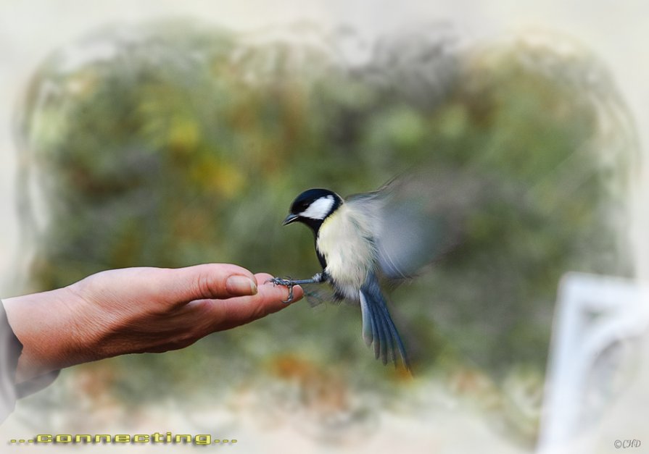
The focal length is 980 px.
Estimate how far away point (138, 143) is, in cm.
76.6
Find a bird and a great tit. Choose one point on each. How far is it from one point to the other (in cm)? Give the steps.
Bird: at (386, 240), depth ≈ 65.9 cm
Great tit: at (357, 256), depth ≈ 65.7 cm
Offset across the image ≈ 2.3 cm
Depth offset = 65.9 - 65.7 = 0.2 cm
Distance = √(offset across the image² + depth offset²) = √(2.3² + 0.2²) = 2.3 cm
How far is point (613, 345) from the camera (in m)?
0.85
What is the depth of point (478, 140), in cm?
79.7
